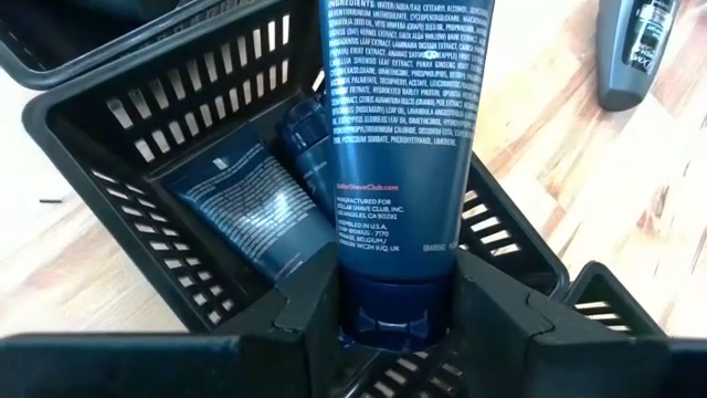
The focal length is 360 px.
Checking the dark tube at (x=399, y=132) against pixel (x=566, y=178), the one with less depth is the dark tube at (x=399, y=132).
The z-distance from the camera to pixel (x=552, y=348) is 5 cm.
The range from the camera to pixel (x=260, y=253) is 14 cm.
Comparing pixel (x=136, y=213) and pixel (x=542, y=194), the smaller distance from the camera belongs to pixel (x=136, y=213).
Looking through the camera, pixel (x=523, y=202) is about 21 cm away.
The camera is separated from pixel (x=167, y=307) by 14 cm.
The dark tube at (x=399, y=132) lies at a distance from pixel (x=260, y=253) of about 9 cm.
